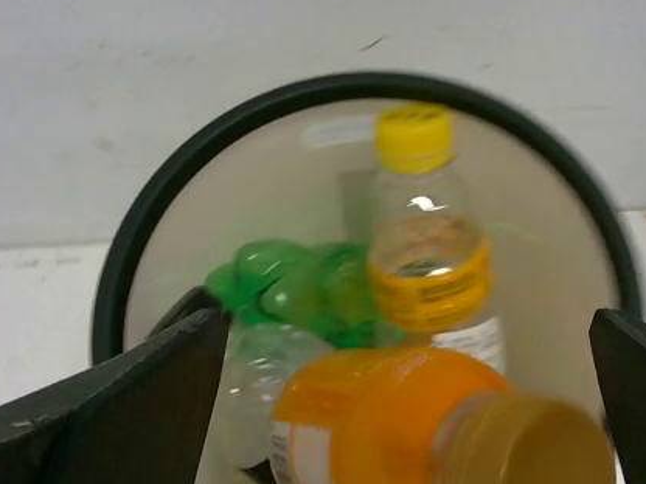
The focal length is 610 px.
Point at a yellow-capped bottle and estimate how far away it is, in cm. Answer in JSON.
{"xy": [429, 253], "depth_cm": 25.9}
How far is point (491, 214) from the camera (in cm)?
27.8
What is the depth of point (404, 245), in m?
0.261
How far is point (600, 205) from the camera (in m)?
0.227
